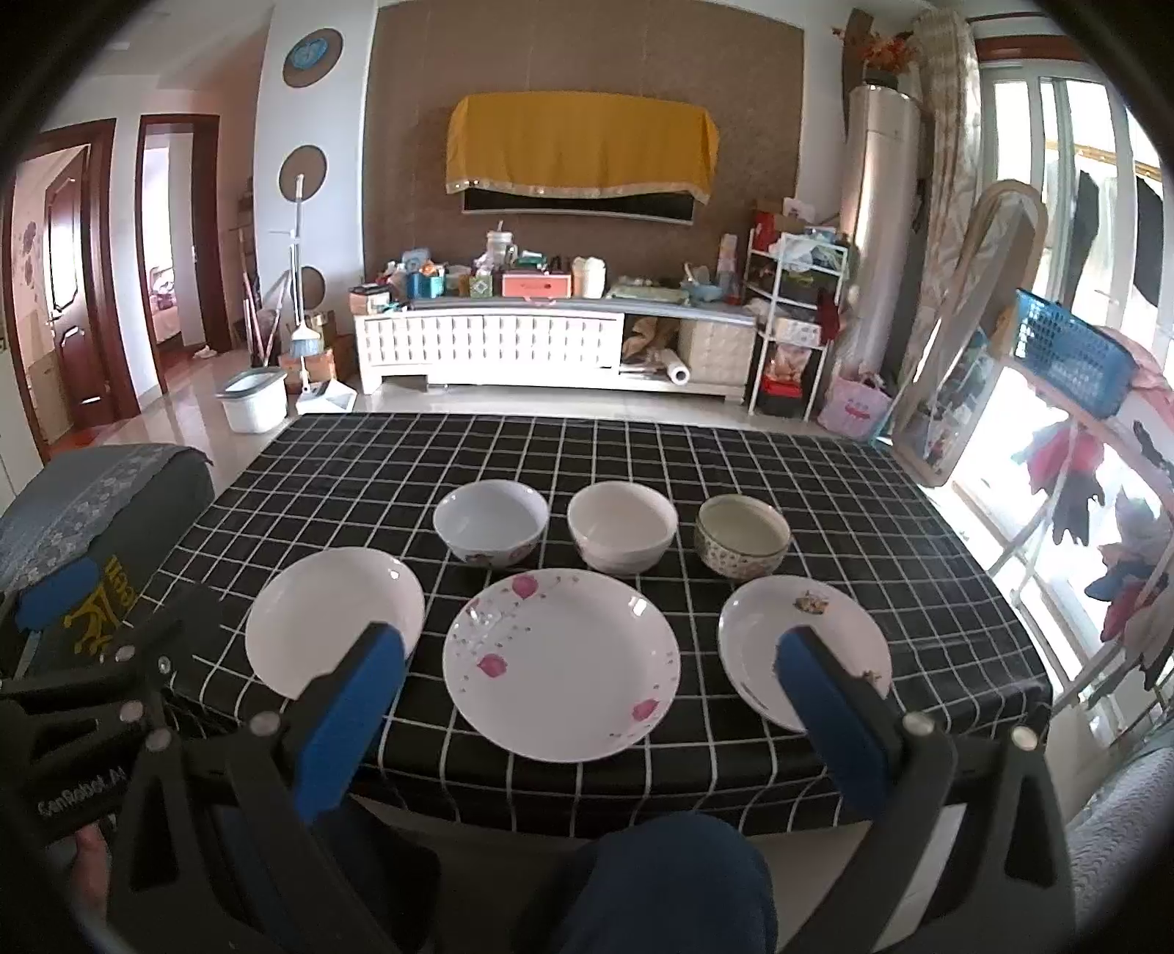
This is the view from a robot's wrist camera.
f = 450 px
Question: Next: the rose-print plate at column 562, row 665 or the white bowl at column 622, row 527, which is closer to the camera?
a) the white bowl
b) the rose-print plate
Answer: b

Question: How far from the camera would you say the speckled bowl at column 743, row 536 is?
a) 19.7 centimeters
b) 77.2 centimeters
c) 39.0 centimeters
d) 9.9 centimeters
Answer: c

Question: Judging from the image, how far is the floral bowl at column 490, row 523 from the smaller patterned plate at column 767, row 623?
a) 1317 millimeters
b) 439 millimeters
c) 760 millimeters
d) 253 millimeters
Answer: d

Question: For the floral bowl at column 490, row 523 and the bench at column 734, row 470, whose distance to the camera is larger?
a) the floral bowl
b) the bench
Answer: b

